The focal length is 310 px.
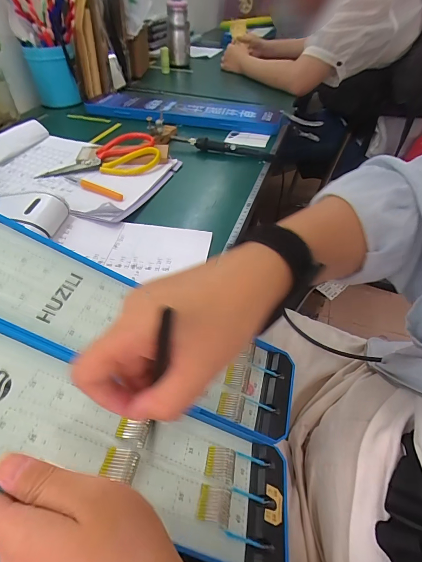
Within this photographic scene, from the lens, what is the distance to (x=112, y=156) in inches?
21.72

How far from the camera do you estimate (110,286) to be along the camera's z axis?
0.30 meters

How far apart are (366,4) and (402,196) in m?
0.85

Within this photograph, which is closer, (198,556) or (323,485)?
(198,556)

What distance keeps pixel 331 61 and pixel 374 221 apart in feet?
2.79

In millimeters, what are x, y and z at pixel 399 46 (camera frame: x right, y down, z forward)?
(490, -612, 817)

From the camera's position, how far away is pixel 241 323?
0.16m

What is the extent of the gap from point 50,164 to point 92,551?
58.6cm

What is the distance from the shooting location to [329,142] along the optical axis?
0.96m

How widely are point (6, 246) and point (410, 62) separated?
1.16m

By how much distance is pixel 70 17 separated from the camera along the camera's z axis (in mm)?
757

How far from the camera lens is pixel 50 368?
23.1 centimetres

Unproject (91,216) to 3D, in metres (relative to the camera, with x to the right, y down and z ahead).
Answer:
(-0.160, -0.086, 0.420)

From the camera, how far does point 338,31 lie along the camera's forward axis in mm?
796

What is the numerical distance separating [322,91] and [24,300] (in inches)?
39.39

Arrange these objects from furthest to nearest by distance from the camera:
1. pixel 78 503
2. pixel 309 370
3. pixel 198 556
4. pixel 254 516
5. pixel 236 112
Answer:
pixel 236 112, pixel 309 370, pixel 254 516, pixel 198 556, pixel 78 503

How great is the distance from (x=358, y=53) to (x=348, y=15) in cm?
9.6

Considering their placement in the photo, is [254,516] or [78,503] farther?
[254,516]

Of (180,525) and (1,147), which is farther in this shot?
(1,147)

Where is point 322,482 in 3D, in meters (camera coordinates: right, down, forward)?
(0.091, 0.164, 0.256)

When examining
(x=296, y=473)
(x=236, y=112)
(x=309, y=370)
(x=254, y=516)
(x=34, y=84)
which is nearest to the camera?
(x=254, y=516)

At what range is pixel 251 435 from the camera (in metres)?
0.26

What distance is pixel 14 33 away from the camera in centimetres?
72.1
